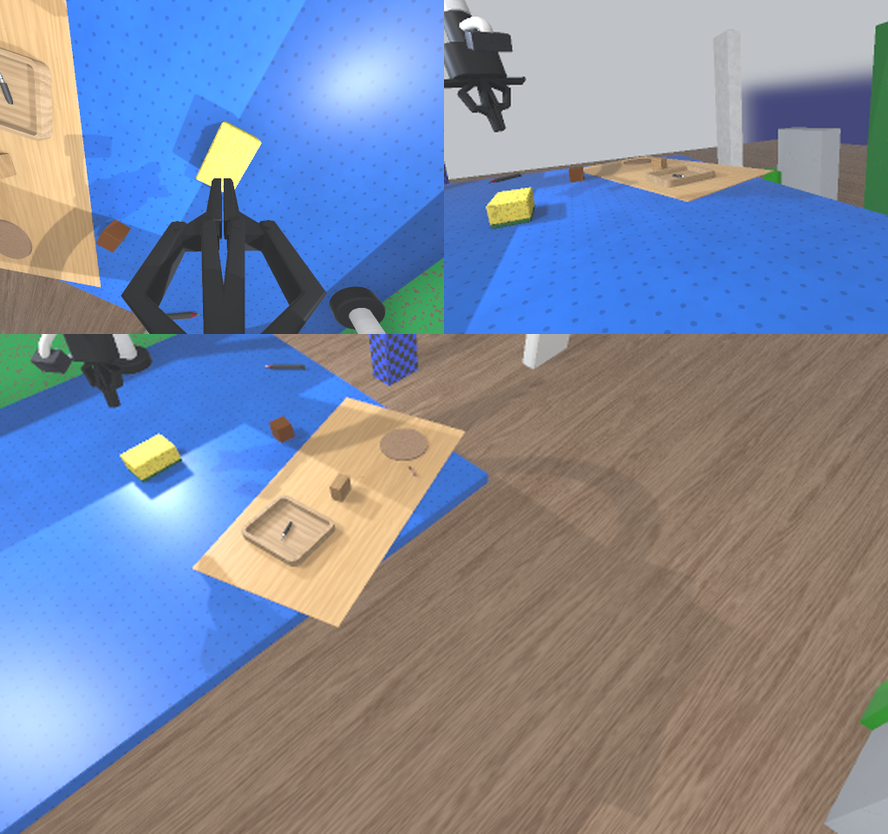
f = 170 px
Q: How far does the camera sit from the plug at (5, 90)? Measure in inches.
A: 9.7 inches
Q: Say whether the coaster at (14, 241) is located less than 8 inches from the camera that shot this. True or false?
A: false
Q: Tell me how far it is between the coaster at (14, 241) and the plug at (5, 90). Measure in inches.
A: 12.2 inches
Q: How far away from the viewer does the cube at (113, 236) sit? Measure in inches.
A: 11.4 inches
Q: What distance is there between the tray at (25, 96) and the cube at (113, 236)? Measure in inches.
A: 10.1 inches
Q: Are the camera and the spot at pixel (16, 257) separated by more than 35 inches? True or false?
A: false
